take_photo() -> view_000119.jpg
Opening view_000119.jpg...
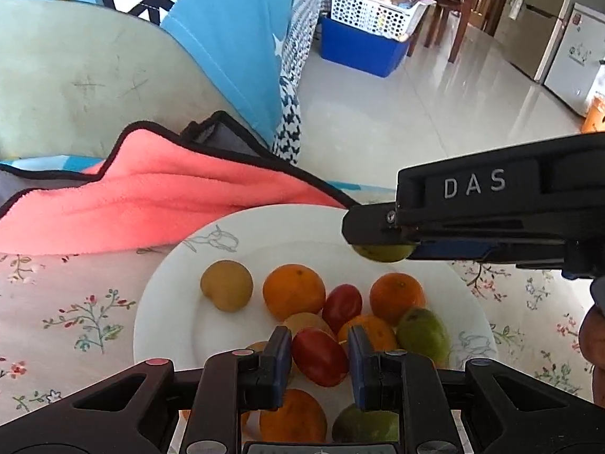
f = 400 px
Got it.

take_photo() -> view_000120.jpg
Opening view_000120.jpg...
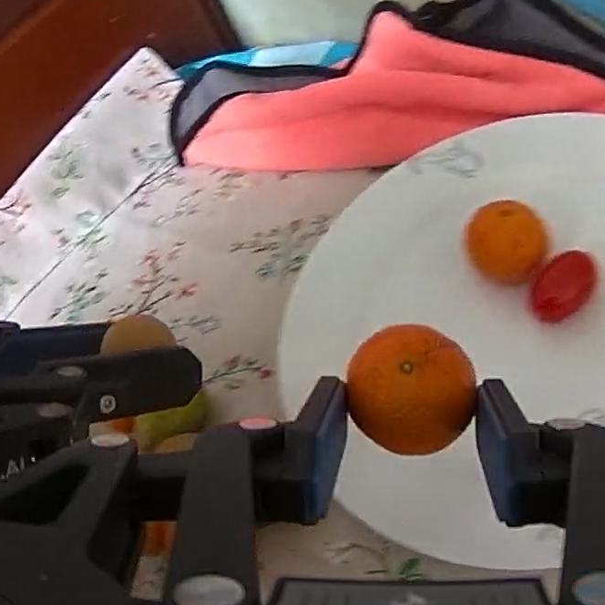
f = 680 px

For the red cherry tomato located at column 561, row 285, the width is 3.0 centimeters.
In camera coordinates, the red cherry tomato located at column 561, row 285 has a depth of 24.2 centimeters.
